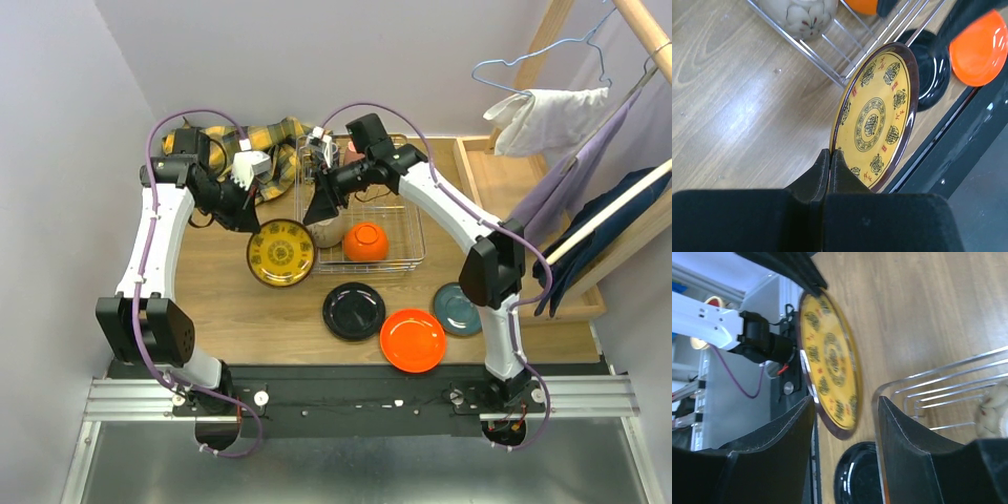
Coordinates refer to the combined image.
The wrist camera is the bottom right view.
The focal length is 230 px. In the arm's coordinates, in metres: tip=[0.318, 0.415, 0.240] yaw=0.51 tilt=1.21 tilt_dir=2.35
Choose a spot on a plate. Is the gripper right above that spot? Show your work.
Plate: pixel (830, 364)
Spot straight below the gripper: (938, 416)
Error right in the image ≈ -0.067 m
Error up in the image ≈ 0.051 m
Image right, in the arm's axes = (cos(yaw), sin(yaw)) = (cos(0.51), sin(0.51)) = (0.873, 0.488)
Image up, in the arm's axes = (-sin(yaw), cos(yaw)) = (-0.488, 0.873)
Move = error right * image right + error up * image up = -0.067 * (0.873, 0.488) + 0.051 * (-0.488, 0.873) = (-0.083, 0.012) m
New position = tip + move = (0.318, 0.415) + (-0.083, 0.012) = (0.235, 0.427) m
Distance to move = sqrt((-0.083)^2 + 0.012^2) = 0.084 m
Lined up (within 0.02 m)? 0.084 >= 0.02, so no
